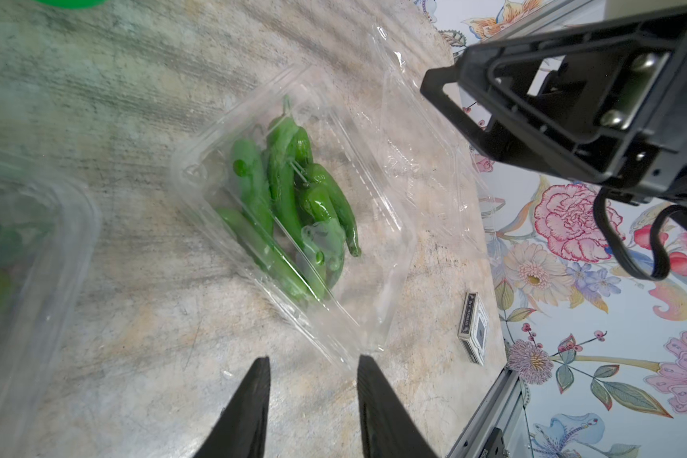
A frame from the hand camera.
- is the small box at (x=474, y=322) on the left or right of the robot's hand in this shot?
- Right
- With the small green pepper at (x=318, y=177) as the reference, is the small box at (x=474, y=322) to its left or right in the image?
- Right
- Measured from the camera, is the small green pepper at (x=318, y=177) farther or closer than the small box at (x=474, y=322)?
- Closer
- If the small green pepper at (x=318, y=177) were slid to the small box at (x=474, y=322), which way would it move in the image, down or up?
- Down
